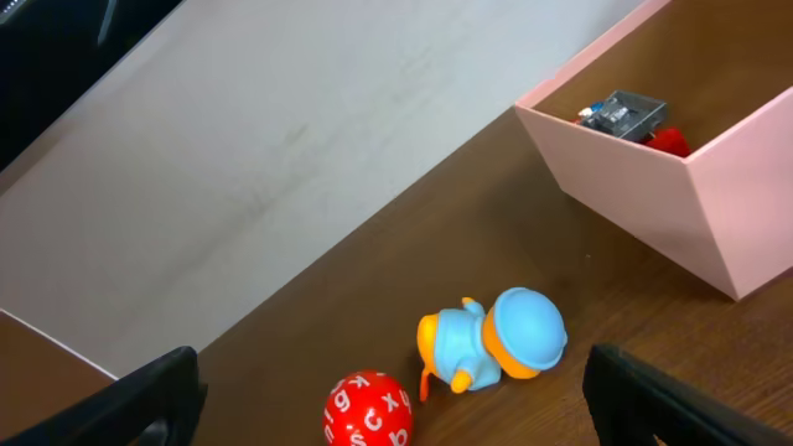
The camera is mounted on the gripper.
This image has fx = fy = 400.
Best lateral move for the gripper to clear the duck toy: left.
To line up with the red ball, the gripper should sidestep left.
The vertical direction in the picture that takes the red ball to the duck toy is up.
